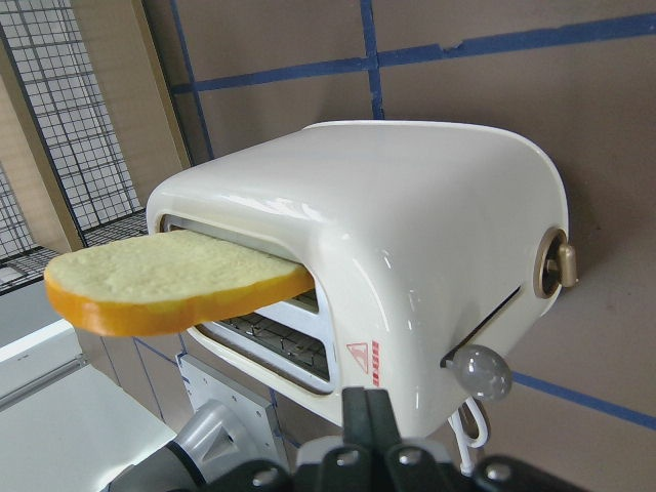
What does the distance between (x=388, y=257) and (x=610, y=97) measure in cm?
16.1

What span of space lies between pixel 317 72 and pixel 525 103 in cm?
17.0

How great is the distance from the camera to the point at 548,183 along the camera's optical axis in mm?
262

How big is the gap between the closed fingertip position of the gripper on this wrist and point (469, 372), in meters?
0.052

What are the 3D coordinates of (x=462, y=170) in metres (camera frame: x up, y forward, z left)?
(0.035, 0.233, -0.063)

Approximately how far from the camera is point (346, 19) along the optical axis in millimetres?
341

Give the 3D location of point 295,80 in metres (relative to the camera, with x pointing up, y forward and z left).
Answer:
(0.137, 0.399, 0.032)

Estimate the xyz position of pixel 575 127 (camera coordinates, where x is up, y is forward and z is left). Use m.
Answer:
(0.065, 0.266, -0.136)

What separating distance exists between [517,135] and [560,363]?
165mm

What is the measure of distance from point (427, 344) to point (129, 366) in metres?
1.119

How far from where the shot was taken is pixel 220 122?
0.494 m

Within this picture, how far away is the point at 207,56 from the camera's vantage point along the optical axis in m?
0.466

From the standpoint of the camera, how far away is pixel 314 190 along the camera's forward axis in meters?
0.219

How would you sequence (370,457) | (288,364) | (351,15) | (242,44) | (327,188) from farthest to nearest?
(242,44) > (351,15) > (288,364) > (327,188) > (370,457)

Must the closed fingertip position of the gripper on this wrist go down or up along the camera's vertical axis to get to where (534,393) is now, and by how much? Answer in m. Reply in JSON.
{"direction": "down", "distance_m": 0.053}

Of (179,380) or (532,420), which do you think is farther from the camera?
(179,380)

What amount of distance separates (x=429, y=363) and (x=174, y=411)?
97.8cm

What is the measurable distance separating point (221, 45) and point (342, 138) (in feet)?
0.712

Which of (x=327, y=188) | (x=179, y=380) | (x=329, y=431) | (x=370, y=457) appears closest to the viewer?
(x=370, y=457)

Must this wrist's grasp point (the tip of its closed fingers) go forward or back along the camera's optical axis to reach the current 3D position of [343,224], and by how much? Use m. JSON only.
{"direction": "forward", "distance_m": 0.034}

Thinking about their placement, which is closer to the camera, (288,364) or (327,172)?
(327,172)

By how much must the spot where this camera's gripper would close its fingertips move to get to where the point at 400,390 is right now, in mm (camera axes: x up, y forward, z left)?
(-2, 39, -17)

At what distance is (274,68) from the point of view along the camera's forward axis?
41.1 centimetres

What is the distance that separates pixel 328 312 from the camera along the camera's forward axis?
0.702 ft

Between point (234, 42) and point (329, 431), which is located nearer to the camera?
point (234, 42)

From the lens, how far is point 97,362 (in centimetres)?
137.8

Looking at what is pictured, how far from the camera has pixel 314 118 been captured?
402mm
